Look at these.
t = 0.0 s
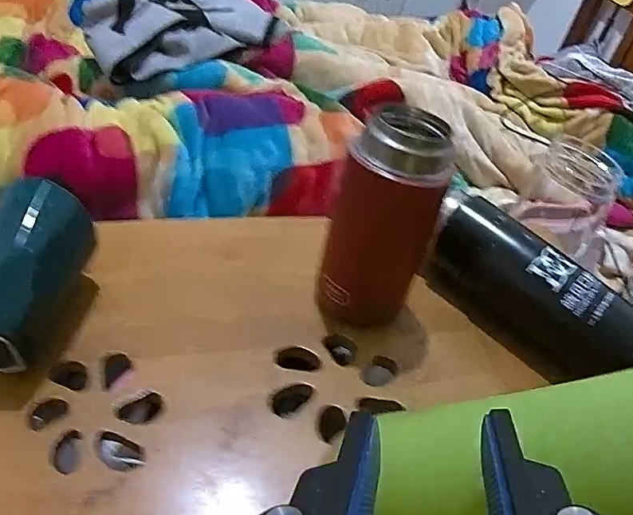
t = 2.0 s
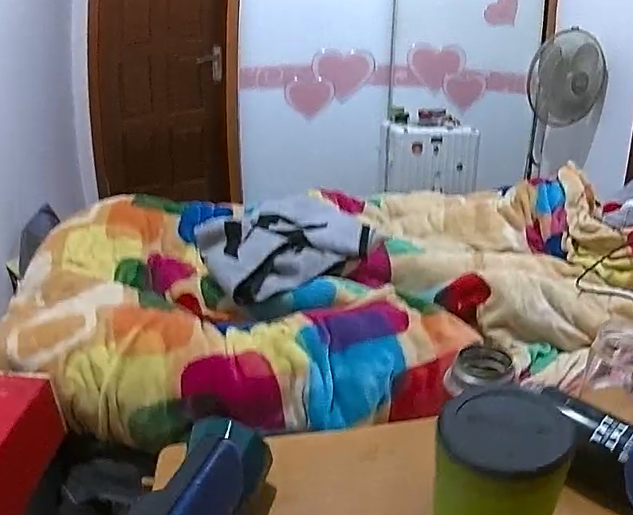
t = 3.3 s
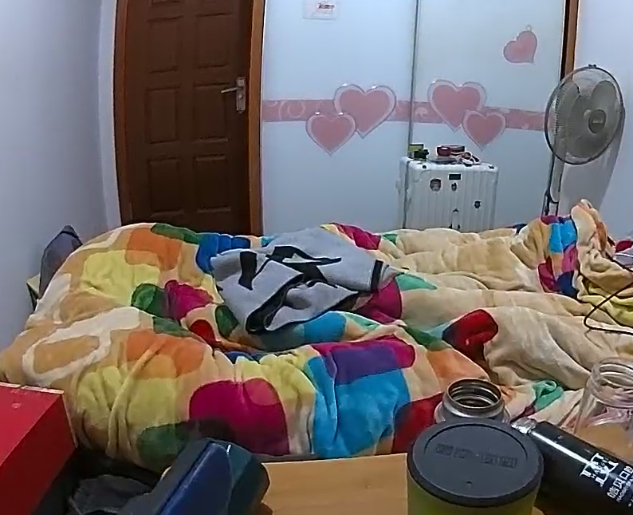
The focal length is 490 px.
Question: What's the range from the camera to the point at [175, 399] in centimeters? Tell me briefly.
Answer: 63.2 centimeters or so.

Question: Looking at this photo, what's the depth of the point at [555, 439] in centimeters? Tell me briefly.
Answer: 38.0 centimeters or so.

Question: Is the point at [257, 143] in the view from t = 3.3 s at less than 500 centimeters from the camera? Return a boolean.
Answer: true

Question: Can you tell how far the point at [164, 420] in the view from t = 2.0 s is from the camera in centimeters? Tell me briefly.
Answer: 59.9 centimeters, roughly.

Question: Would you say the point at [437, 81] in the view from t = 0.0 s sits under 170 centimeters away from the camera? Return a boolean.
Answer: true

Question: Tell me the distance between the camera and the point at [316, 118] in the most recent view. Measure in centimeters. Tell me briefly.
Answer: I'd estimate 224.3 centimeters.

